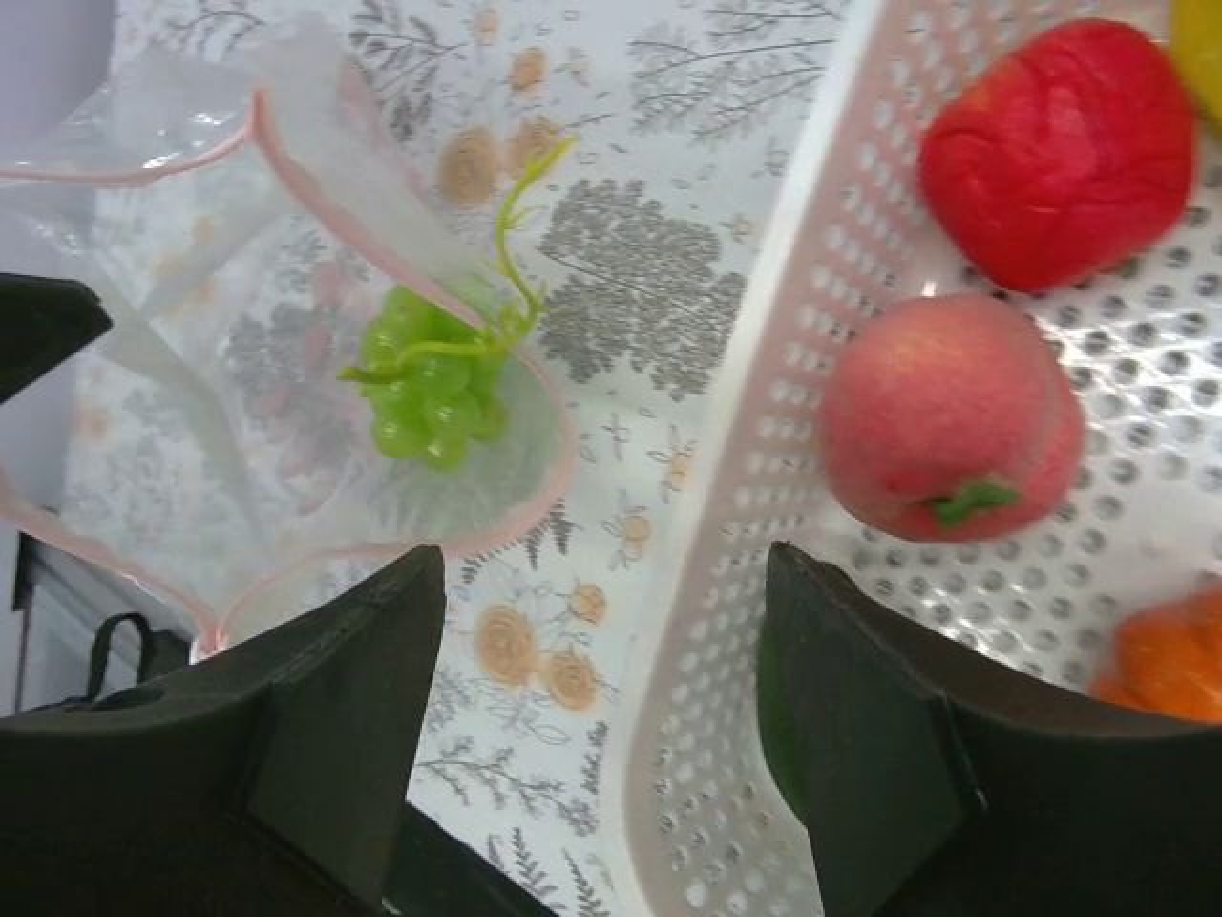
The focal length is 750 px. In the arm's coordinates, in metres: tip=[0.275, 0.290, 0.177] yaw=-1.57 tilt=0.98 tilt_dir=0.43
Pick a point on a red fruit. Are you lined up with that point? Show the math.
Red fruit: at (1058, 163)
Spot straight below the gripper: (825, 515)
Error right in the image ≈ 0.076 m
Error up in the image ≈ 0.095 m
Image right, in the arm's axes = (cos(yaw), sin(yaw)) = (cos(-1.57), sin(-1.57)) = (0.001, -1.000)
Image up, in the arm's axes = (-sin(yaw), cos(yaw)) = (1.000, 0.001)
Move = error right × image right + error up × image up = 0.076 × (0.001, -1.000) + 0.095 × (1.000, 0.001) = (0.095, -0.076) m
Goal = tip + move = (0.275, 0.290) + (0.095, -0.076) = (0.370, 0.214) m
Distance to move = √(0.095² + (-0.076)²) = 0.122 m
Lined up (within 0.02 m)? 0.122 ≥ 0.02, so no
